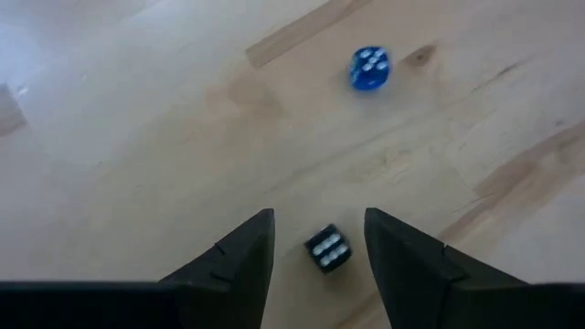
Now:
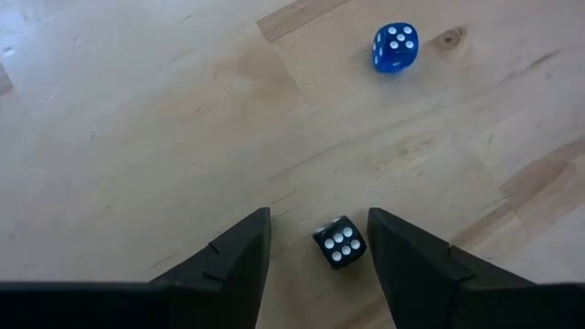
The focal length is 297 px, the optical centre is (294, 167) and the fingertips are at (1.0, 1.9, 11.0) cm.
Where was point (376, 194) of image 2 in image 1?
[362, 201]
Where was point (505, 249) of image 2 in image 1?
[483, 244]
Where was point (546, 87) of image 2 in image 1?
[512, 95]
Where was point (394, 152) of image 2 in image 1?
[375, 162]
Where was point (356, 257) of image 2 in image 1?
[342, 261]
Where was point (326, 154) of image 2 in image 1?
[313, 168]
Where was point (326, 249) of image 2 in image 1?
[315, 255]
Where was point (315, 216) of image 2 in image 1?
[306, 225]
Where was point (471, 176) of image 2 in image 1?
[446, 180]
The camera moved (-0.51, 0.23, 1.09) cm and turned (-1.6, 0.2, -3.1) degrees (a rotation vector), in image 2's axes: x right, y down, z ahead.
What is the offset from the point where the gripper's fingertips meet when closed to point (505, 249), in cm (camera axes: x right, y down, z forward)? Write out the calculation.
Match in image 1: (483, 244)
Lens distortion: small
Corrected for the turn = (483, 244) rotated by (1.6, -0.2, 3.1) degrees = (476, 245)
Shift in x = 476 - 505 = -29 px
Pixels from centre = 476 - 294 = 182 px
Depth = (focal length * move right - pixels from centre * move ahead) / shift = (297 * (-0.51) - 182 * 1.09) / (-29) = (-151.47 - 198.38) / (-29) = -349.85 / (-29) = 12.1 cm
Right of the camera = (x - centre x) * depth / focal length = (505 - 294) * 12.1 / 297 = 8.6 cm
Down from the camera = (y - centre y) * depth / focal length = (249 - 167) * 12.1 / 297 = 3.3 cm
Offset = (right, down, depth) - fingertips = (8.6, 3.3, 12.1) - (1.0, 1.9, 11.0) = (7.6, 1.4, 1.1) cm
Would the fingertips close on that exact spot? no
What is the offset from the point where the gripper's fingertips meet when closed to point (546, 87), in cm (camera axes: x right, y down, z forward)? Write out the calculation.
Match in image 1: (512, 95)
Lens distortion: small
Corrected for the turn = (512, 95) rotated by (1.6, -0.2, 3.1) degrees = (516, 98)
Shift in x = 516 - 546 = -30 px
Pixels from centre = 516 - 294 = 222 px
Depth = (focal length * move right - pixels from centre * move ahead) / shift = (297 * (-0.51) - 222 * 1.09) / (-30) = (-151.47 - 241.98) / (-30) = -393.45 / (-30) = 13.1 cm
Right of the camera = (x - centre x) * depth / focal length = (546 - 294) * 13.1 / 297 = 11.1 cm
Down from the camera = (y - centre y) * depth / focal length = (87 - 167) * 13.1 / 297 = -3.5 cm
Offset = (right, down, depth) - fingertips = (11.1, -3.5, 13.1) - (1.0, 1.9, 11.0) = (10.1, -5.4, 2.1) cm
Would the fingertips close on that exact spot? no
